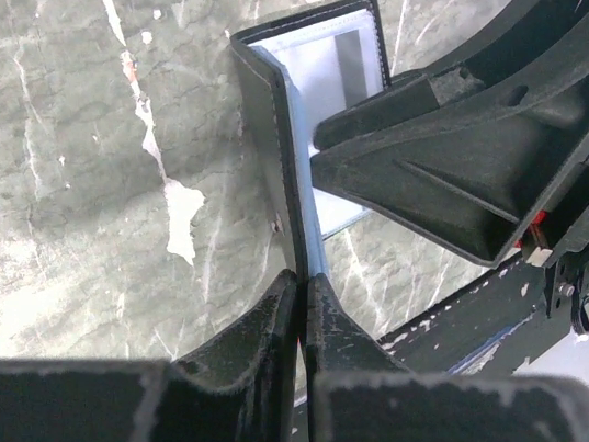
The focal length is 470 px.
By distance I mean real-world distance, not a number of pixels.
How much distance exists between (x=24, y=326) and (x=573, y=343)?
0.476 meters

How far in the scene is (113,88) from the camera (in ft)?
0.559

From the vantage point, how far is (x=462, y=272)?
1.042ft

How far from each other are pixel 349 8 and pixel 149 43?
0.088 m

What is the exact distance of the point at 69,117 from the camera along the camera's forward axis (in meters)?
0.167

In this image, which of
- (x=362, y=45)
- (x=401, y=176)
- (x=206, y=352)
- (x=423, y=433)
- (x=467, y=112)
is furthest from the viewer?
(x=362, y=45)

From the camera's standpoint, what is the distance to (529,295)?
0.379 m

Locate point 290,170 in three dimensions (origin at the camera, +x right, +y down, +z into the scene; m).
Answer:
(-0.001, -0.012, 0.115)

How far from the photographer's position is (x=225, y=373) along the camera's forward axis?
73 millimetres

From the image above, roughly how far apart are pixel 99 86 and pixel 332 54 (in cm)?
9.4

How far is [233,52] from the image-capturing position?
0.188 meters

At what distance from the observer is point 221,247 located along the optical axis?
0.701 ft

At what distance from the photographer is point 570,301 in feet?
1.314

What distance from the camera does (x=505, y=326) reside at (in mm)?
372

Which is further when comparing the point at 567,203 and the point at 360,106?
the point at 360,106

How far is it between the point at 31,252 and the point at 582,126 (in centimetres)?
18.9

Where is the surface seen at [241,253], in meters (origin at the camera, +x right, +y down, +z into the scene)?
(-0.024, 0.015, 0.220)

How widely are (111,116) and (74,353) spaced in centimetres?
9.6

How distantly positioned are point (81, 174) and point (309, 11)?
0.366 ft

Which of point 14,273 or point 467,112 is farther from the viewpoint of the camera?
point 14,273

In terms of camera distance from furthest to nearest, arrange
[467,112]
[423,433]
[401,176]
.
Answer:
[401,176] > [467,112] > [423,433]

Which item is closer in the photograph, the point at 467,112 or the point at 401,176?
the point at 467,112

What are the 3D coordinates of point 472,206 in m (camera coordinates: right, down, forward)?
(0.067, -0.005, 0.175)
